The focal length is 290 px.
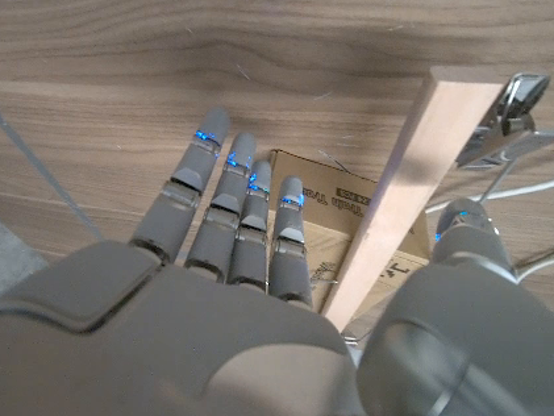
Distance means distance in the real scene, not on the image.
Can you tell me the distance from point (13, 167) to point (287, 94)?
395mm

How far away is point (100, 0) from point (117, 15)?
0.041 ft

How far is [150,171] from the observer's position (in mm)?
326

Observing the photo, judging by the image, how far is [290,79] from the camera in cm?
22.0

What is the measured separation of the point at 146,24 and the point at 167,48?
1.8 cm

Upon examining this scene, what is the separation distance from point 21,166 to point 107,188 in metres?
0.122

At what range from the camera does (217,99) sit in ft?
0.797

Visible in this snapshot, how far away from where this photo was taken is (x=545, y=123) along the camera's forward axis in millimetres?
206

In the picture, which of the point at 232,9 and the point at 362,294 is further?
the point at 362,294

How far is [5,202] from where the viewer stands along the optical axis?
45.6 centimetres

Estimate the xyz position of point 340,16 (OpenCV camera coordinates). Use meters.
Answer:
(0.038, -0.108, 0.186)

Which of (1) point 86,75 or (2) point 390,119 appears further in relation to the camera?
(1) point 86,75

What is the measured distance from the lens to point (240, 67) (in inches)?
8.69

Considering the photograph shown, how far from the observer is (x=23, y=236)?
21.44 inches

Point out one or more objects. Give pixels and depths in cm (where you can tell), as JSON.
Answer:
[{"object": "metal clip", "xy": [512, 113]}, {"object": "stick", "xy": [404, 200], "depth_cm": 16.9}, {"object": "printed box", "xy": [319, 211], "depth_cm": 23.3}]

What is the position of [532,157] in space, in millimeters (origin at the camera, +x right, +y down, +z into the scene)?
(186, -34, 224)

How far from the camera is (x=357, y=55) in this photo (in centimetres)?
19.9

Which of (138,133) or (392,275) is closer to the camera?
(392,275)
